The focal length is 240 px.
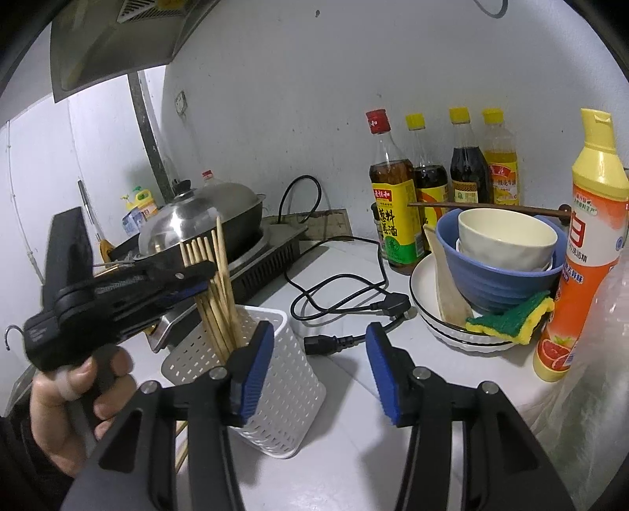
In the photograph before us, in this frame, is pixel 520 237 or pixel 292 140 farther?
pixel 292 140

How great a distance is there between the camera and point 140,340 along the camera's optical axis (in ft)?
1.47

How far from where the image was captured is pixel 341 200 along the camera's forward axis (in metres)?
0.55

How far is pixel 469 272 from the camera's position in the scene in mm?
190

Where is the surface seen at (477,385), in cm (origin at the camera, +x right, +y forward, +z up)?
(15.8, 17.9, -12.2)

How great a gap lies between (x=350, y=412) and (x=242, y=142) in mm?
711

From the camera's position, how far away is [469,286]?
0.20 metres

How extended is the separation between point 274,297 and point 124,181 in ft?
3.72

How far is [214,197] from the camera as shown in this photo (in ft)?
1.34

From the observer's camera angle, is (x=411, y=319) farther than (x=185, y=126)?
No

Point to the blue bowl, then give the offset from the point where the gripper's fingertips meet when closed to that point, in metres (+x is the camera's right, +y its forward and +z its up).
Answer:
(499,283), offset (0.154, 0.035, 0.019)

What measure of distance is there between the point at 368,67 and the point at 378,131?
17.7cm

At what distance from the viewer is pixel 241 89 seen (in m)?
0.52

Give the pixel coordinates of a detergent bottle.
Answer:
(581, 243)

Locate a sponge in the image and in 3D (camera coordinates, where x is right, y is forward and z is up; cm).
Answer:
(511, 318), at (16.3, 15.2, -4.7)

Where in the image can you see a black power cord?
[345,295]

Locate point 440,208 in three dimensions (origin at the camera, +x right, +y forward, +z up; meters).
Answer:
(0.194, 0.344, 0.088)

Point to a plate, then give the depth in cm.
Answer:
(428, 314), 22.3 cm

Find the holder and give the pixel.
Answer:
[275, 393]

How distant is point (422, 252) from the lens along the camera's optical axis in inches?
14.69

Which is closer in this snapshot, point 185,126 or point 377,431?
point 377,431

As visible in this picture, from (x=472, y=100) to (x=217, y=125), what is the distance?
727 mm

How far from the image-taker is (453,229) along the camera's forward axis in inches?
10.15
